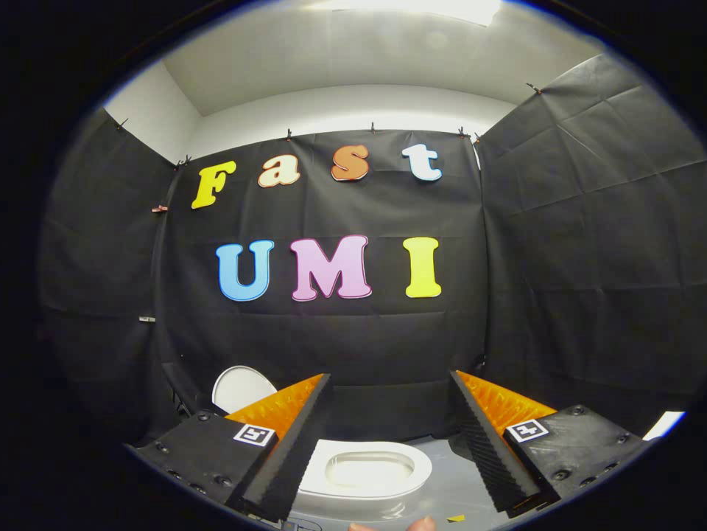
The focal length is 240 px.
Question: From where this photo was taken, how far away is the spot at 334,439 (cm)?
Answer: Around 98.5 cm

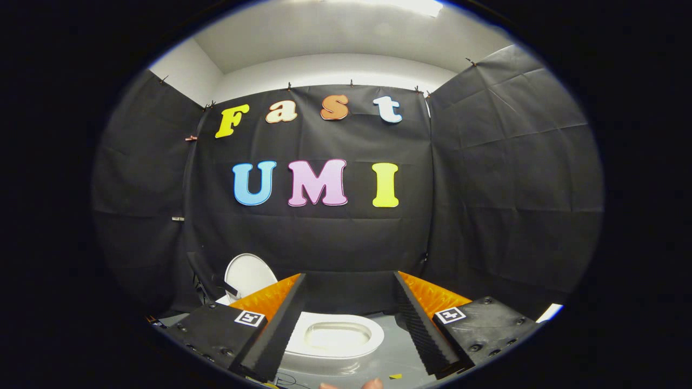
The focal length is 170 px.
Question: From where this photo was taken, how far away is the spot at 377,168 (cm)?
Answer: Around 108.2 cm

